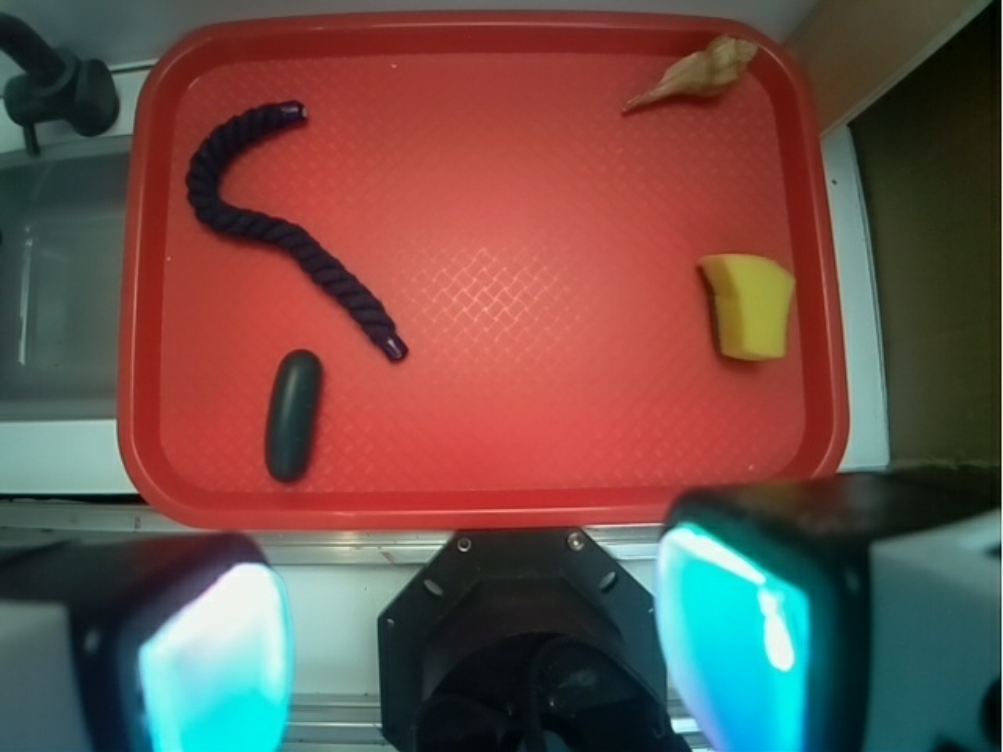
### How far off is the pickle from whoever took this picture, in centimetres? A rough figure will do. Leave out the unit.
29

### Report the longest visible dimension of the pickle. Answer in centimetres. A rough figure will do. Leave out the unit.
8

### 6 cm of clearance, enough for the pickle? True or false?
True.

